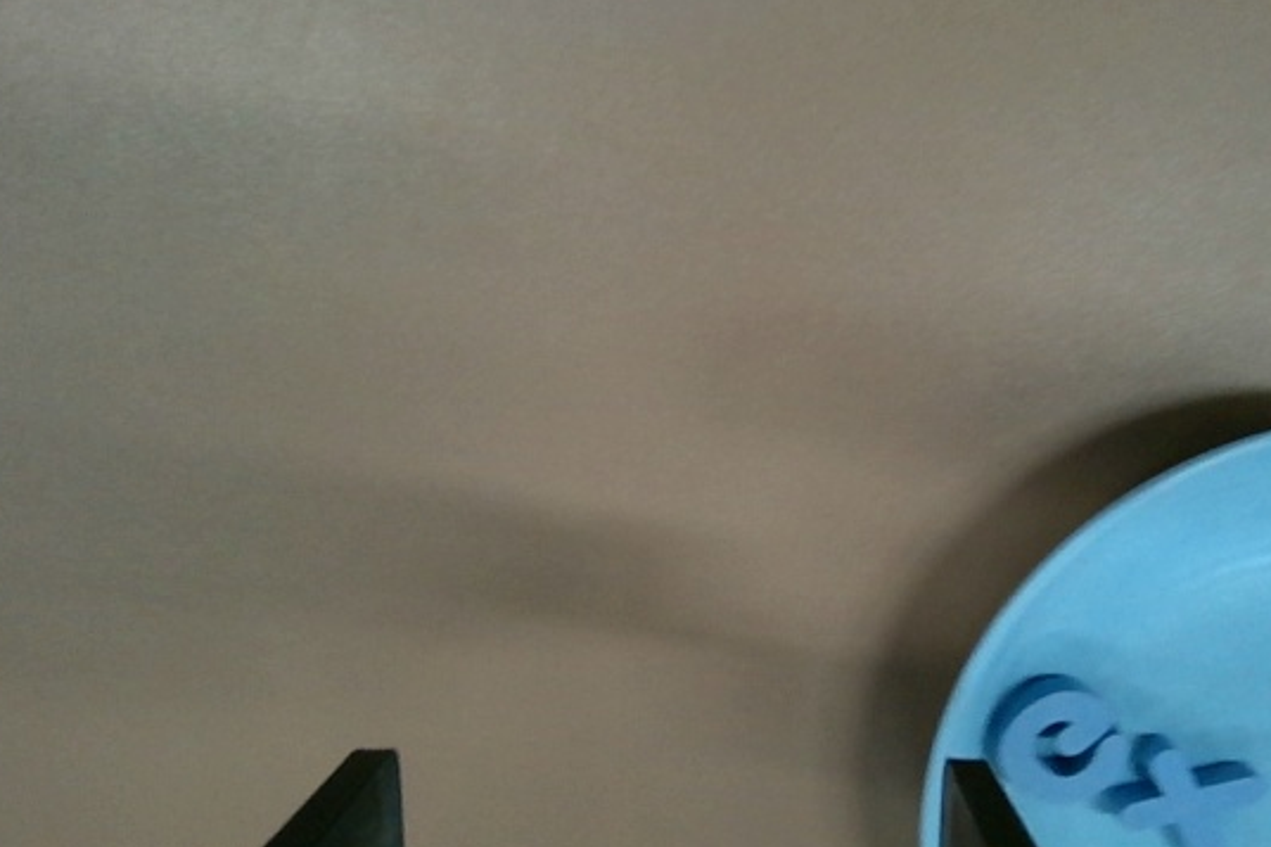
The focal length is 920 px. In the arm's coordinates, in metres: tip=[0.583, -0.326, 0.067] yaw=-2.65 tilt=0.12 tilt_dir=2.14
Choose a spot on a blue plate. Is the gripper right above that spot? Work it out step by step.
Blue plate: at (1269, 610)
Going straight down, the gripper lands at: (687, 638)
Error right in the image ≈ 0.147 m
Error up in the image ≈ 0.006 m
Image right, in the arm's axes = (cos(yaw), sin(yaw)) = (cos(-2.65), sin(-2.65)) = (-0.882, -0.472)
Image up, in the arm's axes = (-sin(yaw), cos(yaw)) = (0.472, -0.882)
Move = error right × image right + error up × image up = 0.147 × (-0.882, -0.472) + 0.006 × (0.472, -0.882) = (-0.127, -0.075) m
Goal = tip + move = (0.583, -0.326) + (-0.127, -0.075) = (0.456, -0.401) m
Distance to move = √((-0.127)² + (-0.075)²) = 0.147 m
Lined up (within 0.02 m)? 0.147 ≥ 0.02, so no
